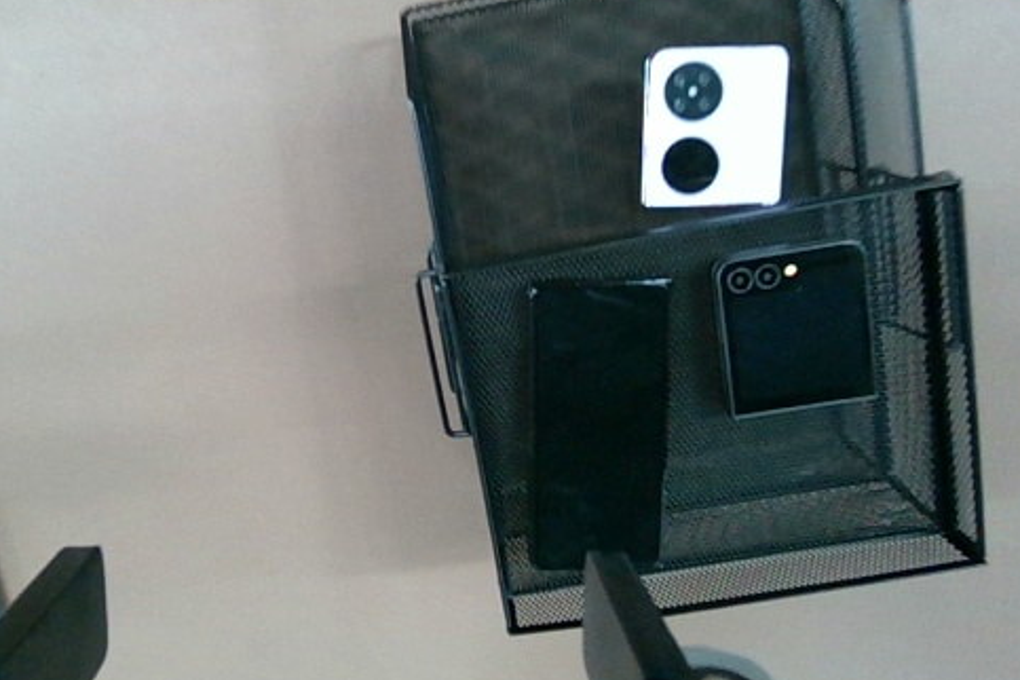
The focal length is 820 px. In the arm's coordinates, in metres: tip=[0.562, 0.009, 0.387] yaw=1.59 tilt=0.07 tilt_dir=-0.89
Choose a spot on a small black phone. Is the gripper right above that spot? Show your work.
Small black phone: pixel (792, 305)
Going straight down, the gripper lands at: (419, 270)
Error right in the image ≈ 0.188 m
Error up in the image ≈ 0.004 m
Image right, in the arm's axes = (cos(yaw), sin(yaw)) = (cos(1.59), sin(1.59)) = (-0.019, 1.000)
Image up, in the arm's axes = (-sin(yaw), cos(yaw)) = (-1.000, -0.019)
Move = error right × image right + error up × image up = 0.188 × (-0.019, 1.000) + 0.004 × (-1.000, -0.019) = (-0.008, 0.188) m
Goal = tip + move = (0.562, 0.009) + (-0.008, 0.188) = (0.554, 0.197) m
Distance to move = √((-0.008)² + 0.188²) = 0.188 m
Lined up (within 0.02 m)? 0.188 ≥ 0.02, so no
